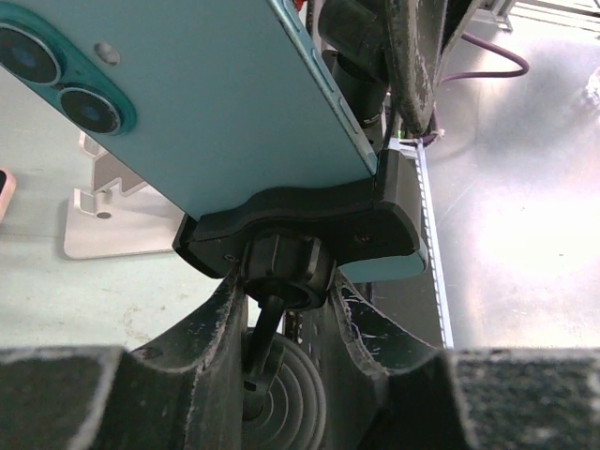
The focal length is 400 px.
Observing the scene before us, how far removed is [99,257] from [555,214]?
0.45 meters

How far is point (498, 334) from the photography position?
343 millimetres

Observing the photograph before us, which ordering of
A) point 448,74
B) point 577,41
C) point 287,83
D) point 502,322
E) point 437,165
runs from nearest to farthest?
point 287,83 < point 502,322 < point 437,165 < point 448,74 < point 577,41

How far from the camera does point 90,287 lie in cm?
31.0

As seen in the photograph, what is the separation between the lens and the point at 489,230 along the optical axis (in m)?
0.40

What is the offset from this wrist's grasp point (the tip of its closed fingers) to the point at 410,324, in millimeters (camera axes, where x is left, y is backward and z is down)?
(-94, -183, 64)

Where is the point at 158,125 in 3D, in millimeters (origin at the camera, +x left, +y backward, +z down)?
(36, -103, -26)

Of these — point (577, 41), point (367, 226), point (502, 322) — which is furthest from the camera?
point (577, 41)

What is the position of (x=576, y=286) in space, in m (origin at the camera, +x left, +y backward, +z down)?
(-0.263, -0.382, 0.058)

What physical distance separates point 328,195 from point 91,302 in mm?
263

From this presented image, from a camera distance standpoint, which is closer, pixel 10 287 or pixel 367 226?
pixel 367 226

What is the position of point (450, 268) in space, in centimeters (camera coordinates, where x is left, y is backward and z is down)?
(-13.8, -37.1, 4.0)

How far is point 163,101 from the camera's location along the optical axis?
96 mm

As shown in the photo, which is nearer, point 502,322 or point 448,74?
point 502,322

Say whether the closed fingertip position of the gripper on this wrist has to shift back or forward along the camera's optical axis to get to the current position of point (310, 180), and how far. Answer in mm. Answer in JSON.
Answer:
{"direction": "back", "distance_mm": 35}

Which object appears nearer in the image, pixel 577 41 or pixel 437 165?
pixel 437 165

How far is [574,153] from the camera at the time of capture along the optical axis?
488 millimetres

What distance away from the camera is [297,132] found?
0.330 ft

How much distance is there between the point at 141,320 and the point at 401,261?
24.3 cm

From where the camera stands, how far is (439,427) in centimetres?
3.1

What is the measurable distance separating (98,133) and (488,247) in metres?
0.37

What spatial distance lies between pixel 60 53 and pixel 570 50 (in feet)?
2.46

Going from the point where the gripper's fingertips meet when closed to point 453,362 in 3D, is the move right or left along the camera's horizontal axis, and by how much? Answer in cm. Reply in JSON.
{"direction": "right", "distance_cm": 1.6}

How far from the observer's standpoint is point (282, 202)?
0.12 meters

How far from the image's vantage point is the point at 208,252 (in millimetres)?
136

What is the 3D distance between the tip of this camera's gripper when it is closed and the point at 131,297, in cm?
21.0
